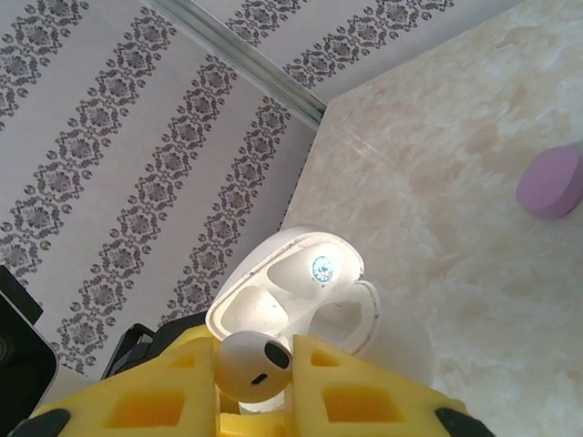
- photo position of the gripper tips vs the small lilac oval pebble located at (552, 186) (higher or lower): lower
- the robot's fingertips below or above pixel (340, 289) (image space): below
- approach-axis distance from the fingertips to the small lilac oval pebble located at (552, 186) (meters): 0.244
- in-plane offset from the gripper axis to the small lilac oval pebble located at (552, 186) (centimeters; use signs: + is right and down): [+23.9, +7.0]
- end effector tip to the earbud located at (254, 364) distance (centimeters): 1.1
